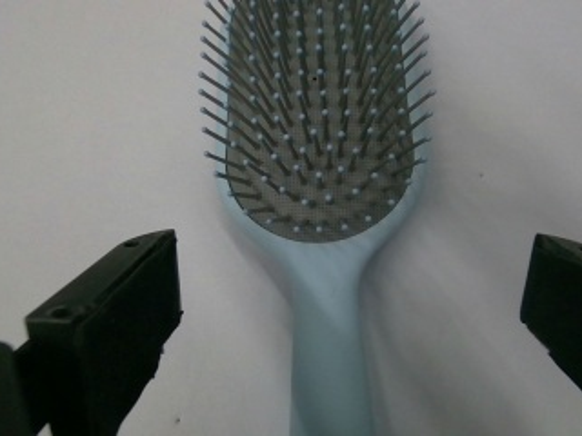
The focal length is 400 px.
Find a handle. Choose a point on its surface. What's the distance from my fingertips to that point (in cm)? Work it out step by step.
Where the fingertips would meet: at (342, 241), depth ≈ 11.2 cm
Handle: at (331, 393), depth ≈ 11.8 cm
Forward = object depth - fingertip depth = 11.8 - 11.2 = 0.6 cm
Right of the fingertips ≈ -0.2 cm
Down from the fingertips ≈ 4.6 cm
Straight-line distance = √(forward² + right² + down²) = √(0.6² + (-0.2)² + 4.6²) = 4.6 cm
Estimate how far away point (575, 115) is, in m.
0.146
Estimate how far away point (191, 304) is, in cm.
14.4
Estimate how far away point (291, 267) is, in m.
0.125
